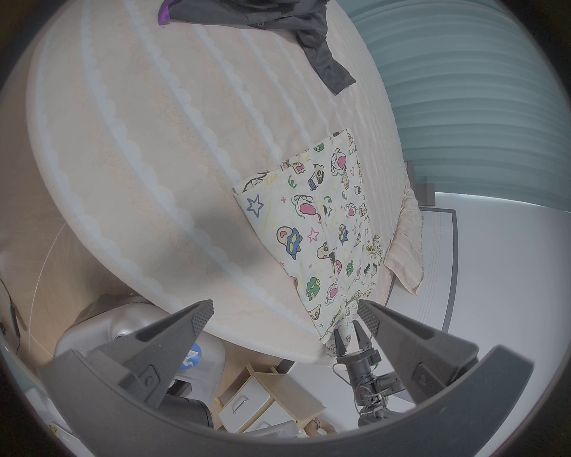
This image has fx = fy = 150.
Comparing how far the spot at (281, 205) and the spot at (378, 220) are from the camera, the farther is the spot at (378, 220).
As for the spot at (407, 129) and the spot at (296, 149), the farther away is the spot at (407, 129).
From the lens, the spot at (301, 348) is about 309mm away.
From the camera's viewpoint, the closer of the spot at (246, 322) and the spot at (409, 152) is the spot at (246, 322).
